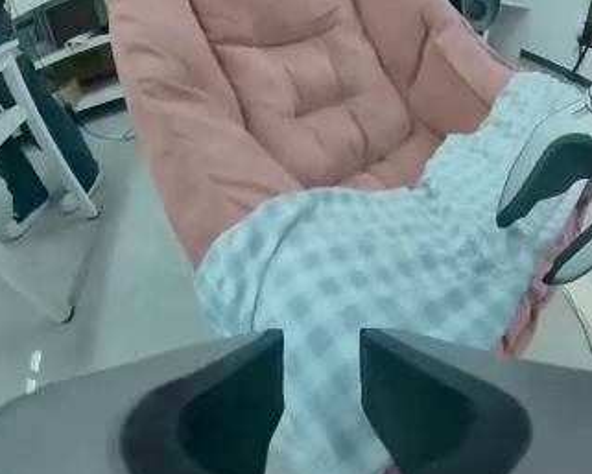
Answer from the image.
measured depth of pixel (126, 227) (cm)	108.6
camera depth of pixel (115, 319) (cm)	82.7
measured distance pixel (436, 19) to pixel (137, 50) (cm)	54.2
